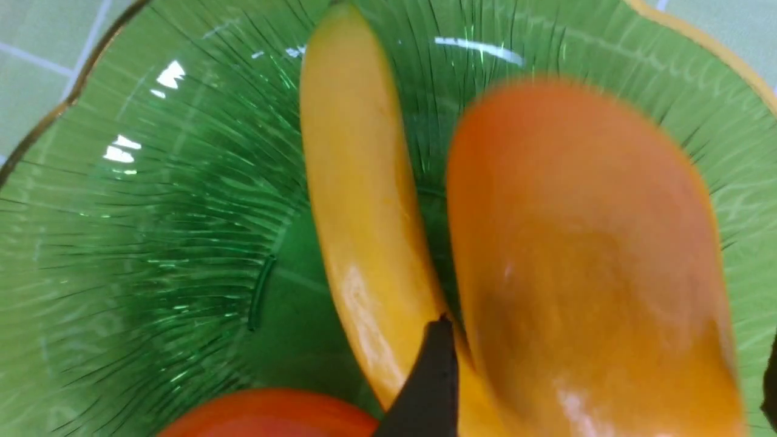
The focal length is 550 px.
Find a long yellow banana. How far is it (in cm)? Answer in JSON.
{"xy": [386, 295], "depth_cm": 13.9}
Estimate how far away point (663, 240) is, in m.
0.126
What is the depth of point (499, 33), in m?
0.175
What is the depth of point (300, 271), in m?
0.202
